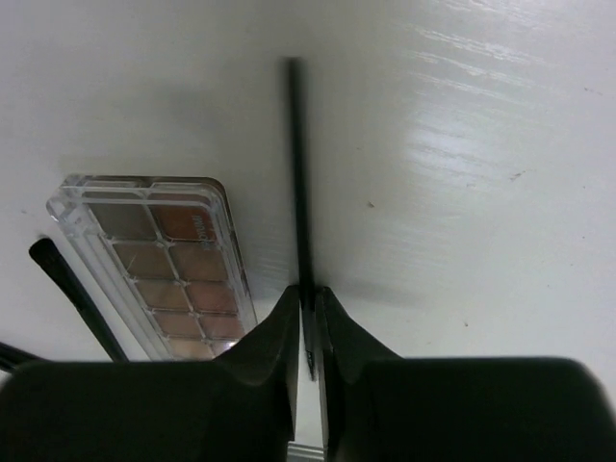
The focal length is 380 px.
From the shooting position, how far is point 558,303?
5.58 inches

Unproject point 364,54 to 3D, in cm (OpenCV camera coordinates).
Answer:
(1.1, -4.0, 8.4)

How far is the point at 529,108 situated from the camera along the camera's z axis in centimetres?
9.0

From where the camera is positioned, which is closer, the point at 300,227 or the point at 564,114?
the point at 564,114

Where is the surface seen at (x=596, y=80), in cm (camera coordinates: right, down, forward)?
(6.3, -3.5, 8.4)

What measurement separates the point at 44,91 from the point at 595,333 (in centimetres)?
20.8

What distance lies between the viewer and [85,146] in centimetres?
10.6

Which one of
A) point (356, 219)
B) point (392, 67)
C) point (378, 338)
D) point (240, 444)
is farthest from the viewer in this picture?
point (378, 338)

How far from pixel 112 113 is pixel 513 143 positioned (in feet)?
0.343

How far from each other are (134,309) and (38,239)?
0.046m

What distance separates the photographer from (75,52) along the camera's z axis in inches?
3.45

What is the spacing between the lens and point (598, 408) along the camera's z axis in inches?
1.23

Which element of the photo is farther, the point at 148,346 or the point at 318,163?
the point at 148,346

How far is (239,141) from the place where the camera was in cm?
10.2

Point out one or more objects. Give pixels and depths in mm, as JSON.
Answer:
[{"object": "thin black pencil", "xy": [299, 192], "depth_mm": 113}, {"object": "long brown palette", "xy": [168, 270], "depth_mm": 139}]

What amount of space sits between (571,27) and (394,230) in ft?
0.217

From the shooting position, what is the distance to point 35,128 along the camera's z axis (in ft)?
0.339

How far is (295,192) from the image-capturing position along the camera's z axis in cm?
11.3
